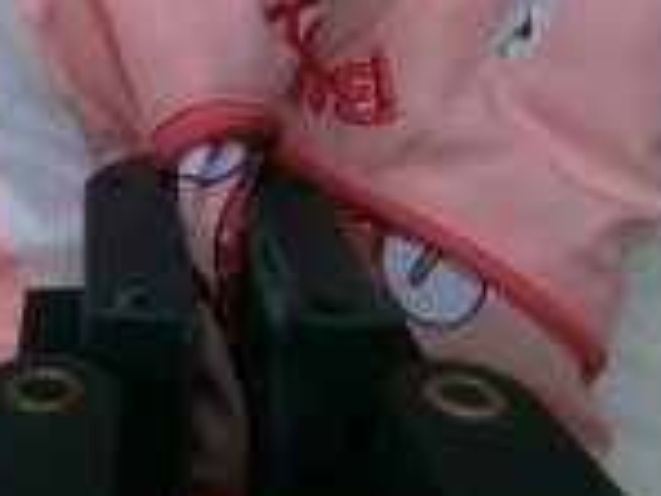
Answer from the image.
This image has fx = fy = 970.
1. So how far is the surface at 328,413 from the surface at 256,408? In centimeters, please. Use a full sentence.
The surface at 328,413 and the surface at 256,408 are 0.8 centimeters apart.
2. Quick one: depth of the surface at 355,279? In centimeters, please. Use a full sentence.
From where the picture was taken, the surface at 355,279 is about 8.2 centimeters away.
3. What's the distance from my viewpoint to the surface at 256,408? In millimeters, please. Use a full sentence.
The distance from the camera to the surface at 256,408 is 84 millimeters.
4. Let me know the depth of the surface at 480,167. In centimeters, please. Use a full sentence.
The z-distance from the camera to the surface at 480,167 is 10.7 centimeters.
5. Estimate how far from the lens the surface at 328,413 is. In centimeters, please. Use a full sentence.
The z-distance from the camera to the surface at 328,413 is 7.8 centimeters.
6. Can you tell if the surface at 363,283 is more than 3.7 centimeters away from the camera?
yes
